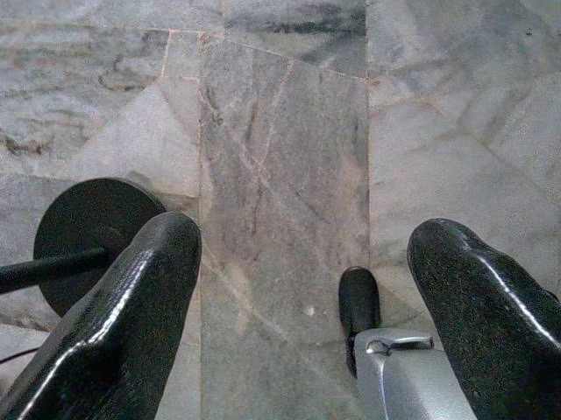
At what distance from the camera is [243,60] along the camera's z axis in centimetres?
67.8

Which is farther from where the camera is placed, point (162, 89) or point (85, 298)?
point (162, 89)

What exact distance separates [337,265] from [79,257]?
0.461 m

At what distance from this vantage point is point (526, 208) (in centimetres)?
62.9

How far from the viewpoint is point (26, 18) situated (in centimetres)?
73.6

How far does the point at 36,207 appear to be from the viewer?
2.375ft

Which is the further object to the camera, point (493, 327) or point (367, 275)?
point (367, 275)

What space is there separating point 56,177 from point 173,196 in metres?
0.257

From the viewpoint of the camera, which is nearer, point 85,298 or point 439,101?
point 85,298

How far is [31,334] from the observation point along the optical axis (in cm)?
71.7

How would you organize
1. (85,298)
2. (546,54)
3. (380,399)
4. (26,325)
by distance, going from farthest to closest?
(26,325), (546,54), (380,399), (85,298)

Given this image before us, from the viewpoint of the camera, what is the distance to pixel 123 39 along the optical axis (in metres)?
0.706

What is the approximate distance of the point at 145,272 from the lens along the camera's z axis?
0.227 feet

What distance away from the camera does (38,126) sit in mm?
729

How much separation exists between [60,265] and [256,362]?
38.5 centimetres

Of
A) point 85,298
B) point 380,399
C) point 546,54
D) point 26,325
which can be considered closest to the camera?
point 85,298

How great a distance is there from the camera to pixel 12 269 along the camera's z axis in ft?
1.689

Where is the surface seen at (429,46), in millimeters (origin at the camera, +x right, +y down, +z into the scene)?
(264, -294, 648)

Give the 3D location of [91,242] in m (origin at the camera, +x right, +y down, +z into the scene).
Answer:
(-0.373, 0.069, 0.680)

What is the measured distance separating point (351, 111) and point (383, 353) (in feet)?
1.500

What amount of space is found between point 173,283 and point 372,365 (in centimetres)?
29.0

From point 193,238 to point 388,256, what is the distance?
1.963ft

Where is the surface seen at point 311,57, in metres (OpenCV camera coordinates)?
(0.049, -0.281, 0.665)
